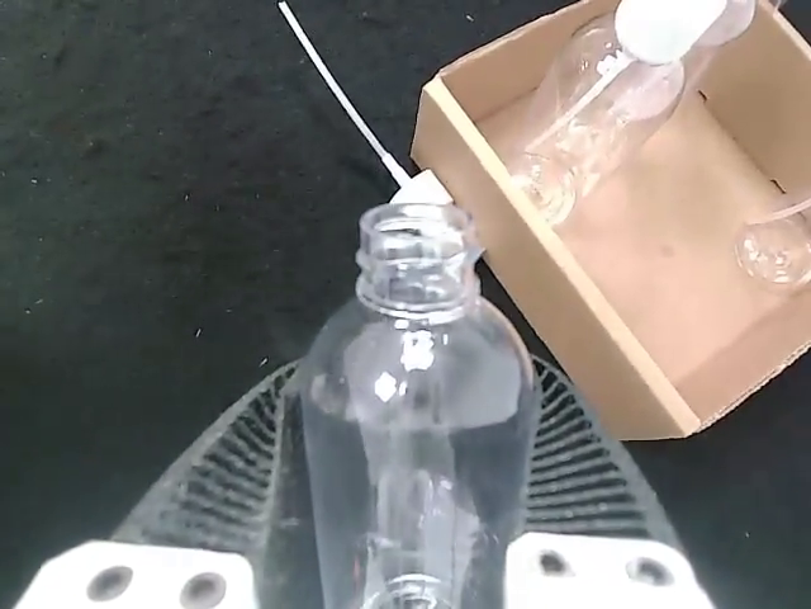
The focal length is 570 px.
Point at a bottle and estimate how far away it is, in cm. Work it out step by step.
Location: (612, 88)
Opposite edges: (569, 43), (655, 129)
Size in the image = √((655 - 569)² + (129 - 43)²) = 122 px
Actual size ≈ 3.9 cm
Distance from the camera = focal length · actual size / size in the image = 570 · 3.9 / 122 = 18.2 cm
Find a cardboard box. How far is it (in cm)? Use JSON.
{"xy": [635, 291], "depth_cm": 24.7}
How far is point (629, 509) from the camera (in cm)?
10.4
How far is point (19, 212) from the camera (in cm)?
23.4
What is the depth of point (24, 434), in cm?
21.1
